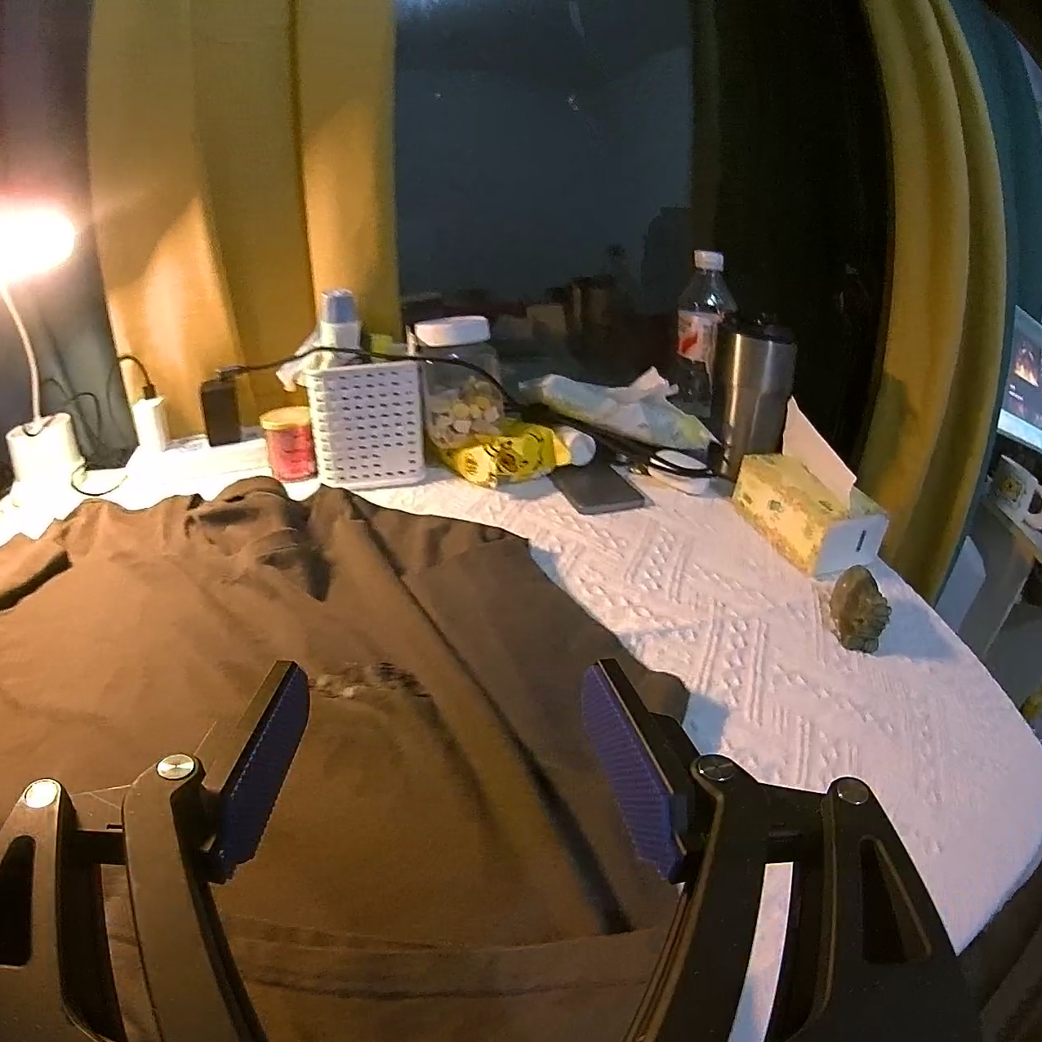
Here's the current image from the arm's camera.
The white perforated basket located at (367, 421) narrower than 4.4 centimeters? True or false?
False
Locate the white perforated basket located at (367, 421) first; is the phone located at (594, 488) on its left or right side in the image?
right
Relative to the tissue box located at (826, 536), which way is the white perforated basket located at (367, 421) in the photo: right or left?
left
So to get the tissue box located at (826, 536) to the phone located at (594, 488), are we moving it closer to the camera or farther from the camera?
farther
